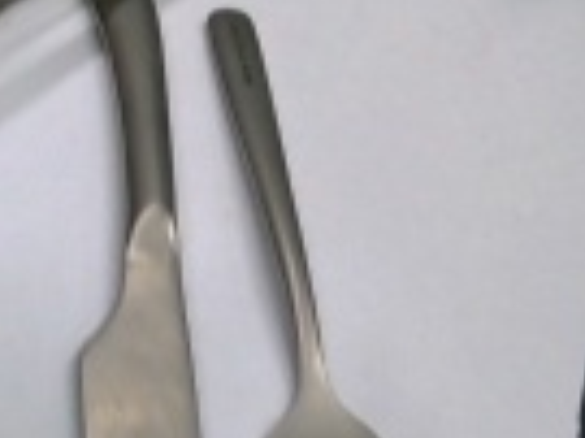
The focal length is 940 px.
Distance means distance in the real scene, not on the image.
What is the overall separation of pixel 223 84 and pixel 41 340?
9.6 cm

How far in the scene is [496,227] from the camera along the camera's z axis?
0.227 metres

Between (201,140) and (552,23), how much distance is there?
0.430 ft

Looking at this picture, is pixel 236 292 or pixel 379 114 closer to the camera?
pixel 236 292

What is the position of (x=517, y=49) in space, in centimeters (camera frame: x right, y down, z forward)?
(6.4, -4.9, 28.7)

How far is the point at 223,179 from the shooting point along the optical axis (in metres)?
0.219

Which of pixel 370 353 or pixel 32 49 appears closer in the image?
pixel 370 353

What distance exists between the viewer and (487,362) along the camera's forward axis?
19.5 cm

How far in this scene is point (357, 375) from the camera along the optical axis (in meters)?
0.186

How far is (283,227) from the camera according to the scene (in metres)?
0.207

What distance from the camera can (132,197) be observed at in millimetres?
204

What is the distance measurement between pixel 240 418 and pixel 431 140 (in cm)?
10.3

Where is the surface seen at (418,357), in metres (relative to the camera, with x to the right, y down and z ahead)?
(0.024, 0.028, 0.193)

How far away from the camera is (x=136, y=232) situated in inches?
7.74

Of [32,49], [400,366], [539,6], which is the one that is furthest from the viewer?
[539,6]

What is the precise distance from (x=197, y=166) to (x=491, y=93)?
92mm

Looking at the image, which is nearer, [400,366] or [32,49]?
[400,366]

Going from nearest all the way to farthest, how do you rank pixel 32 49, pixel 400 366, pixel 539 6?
pixel 400 366, pixel 32 49, pixel 539 6

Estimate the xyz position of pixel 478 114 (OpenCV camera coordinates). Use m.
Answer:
(0.048, -0.027, 0.259)

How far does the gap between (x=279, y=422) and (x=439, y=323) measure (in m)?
0.045

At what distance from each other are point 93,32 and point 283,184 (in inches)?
3.00

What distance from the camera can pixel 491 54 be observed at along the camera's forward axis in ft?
0.929

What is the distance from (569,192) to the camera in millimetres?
242
